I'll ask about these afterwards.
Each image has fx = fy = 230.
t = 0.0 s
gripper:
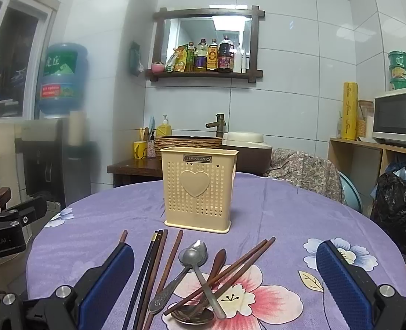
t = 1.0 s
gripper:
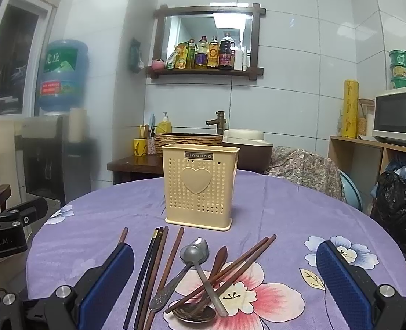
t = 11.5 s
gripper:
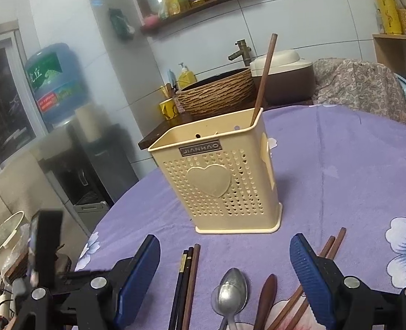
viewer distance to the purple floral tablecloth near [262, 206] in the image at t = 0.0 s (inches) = 22
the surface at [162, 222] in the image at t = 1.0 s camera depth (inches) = 18
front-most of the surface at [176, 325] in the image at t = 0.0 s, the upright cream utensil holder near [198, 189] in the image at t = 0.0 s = surface at [176, 325] in the image at t = 0.0 s
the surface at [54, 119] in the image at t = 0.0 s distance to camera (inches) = 35
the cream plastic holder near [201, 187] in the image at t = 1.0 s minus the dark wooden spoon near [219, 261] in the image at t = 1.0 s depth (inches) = 4
